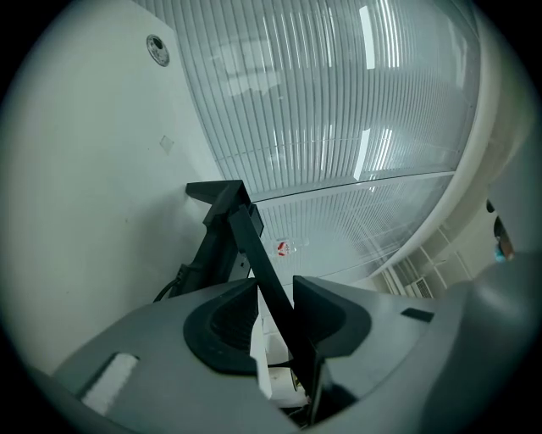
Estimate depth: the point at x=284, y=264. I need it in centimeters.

~88.4 centimeters

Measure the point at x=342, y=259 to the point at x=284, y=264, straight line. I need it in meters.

~0.539 meters

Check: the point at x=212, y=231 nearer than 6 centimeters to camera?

No

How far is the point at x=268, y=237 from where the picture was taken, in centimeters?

~64.5 centimeters

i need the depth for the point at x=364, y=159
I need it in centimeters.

~40.0 centimeters

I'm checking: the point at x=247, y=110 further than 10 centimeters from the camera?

Yes

